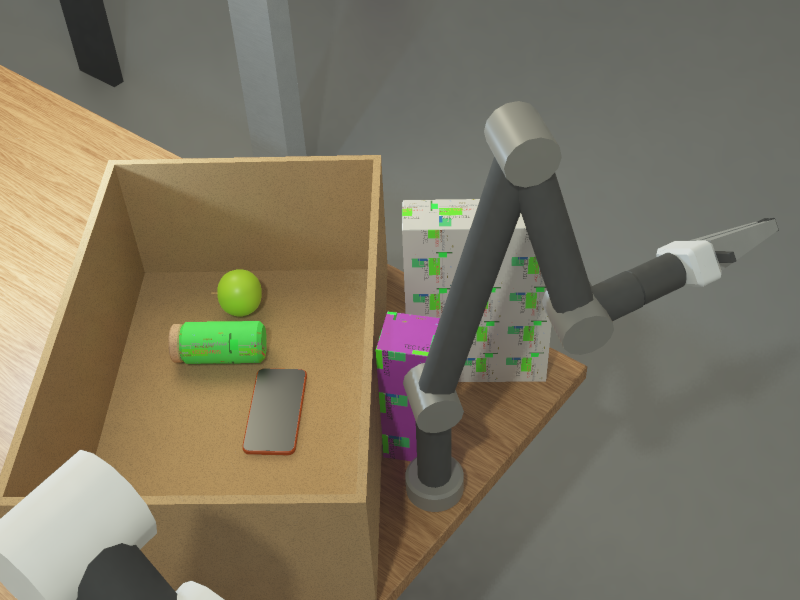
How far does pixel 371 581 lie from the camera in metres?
1.21

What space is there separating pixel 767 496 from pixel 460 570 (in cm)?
63.2

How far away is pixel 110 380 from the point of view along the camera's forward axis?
1.50 meters

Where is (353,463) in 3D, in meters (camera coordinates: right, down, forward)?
(-0.062, 0.219, 1.403)

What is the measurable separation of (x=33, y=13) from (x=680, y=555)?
2.76 metres

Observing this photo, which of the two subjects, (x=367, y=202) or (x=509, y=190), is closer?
(x=509, y=190)

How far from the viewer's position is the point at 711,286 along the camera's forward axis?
250.1cm

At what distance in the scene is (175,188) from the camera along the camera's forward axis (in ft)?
5.12

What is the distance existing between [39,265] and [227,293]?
0.37 metres

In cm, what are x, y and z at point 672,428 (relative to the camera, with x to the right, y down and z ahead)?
(57.2, 27.0, 220.5)

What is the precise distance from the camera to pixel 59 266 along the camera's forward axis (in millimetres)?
1706

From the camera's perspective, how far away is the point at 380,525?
133.6 centimetres

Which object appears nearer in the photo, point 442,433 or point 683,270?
point 683,270

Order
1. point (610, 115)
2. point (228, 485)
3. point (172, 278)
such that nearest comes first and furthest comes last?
point (228, 485), point (172, 278), point (610, 115)

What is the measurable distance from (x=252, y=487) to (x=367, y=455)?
0.30 metres

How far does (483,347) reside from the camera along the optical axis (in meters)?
1.45

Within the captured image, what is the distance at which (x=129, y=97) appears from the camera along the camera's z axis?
3157 mm

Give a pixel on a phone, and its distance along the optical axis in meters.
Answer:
[275,412], 1.459 meters
